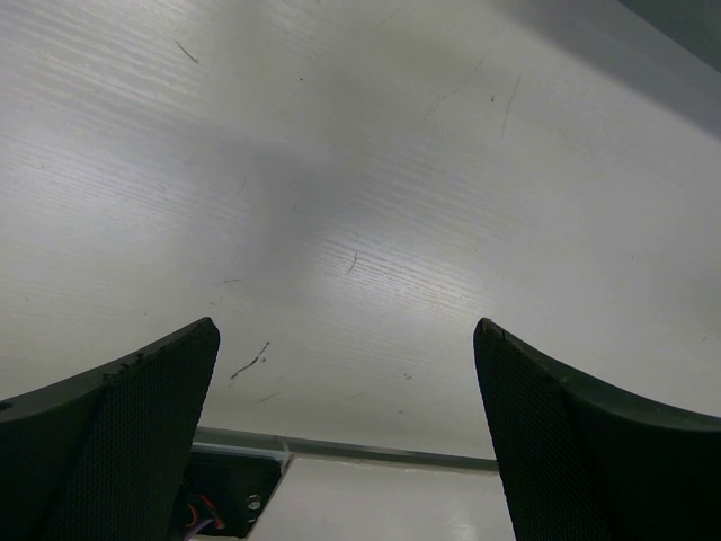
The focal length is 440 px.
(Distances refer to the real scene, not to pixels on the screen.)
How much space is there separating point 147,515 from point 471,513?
467 mm

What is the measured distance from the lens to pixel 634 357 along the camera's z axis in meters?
0.413

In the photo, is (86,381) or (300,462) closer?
(86,381)

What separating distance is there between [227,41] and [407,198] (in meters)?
0.130

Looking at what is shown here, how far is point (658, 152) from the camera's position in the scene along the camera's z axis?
0.300m

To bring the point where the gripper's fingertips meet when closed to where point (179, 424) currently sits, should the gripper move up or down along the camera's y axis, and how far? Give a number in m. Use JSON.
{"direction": "down", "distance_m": 0.024}

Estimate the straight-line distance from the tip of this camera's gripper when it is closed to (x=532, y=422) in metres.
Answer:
0.071

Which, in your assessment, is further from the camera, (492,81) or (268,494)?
(268,494)

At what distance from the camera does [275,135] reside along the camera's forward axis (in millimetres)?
237

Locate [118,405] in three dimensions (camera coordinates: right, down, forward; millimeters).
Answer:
(-49, 26, 89)

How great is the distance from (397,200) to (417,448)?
0.245 meters

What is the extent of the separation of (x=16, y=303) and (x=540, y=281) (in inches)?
13.53

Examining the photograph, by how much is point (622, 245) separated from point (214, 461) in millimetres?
359

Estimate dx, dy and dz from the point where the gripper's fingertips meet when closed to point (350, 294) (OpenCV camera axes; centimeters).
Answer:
(0.0, -0.3, 15.1)

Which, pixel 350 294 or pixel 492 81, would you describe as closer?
pixel 492 81

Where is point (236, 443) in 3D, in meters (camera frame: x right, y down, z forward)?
(-0.098, 0.132, 0.345)

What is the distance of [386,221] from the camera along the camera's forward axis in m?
0.279

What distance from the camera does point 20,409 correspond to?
0.246 feet

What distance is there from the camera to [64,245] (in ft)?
0.785

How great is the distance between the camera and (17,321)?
0.835 feet

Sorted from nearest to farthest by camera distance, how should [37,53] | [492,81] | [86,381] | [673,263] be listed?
[86,381]
[37,53]
[492,81]
[673,263]

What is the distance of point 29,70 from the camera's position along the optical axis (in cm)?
19.7

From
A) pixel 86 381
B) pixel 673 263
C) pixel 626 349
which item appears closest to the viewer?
pixel 86 381

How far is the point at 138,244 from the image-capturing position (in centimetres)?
24.8

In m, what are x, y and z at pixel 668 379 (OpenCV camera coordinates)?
(0.314, 0.107, 0.447)

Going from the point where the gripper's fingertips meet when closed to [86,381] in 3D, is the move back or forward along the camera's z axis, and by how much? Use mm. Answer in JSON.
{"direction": "back", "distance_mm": 58}

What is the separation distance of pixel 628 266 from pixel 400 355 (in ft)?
0.639
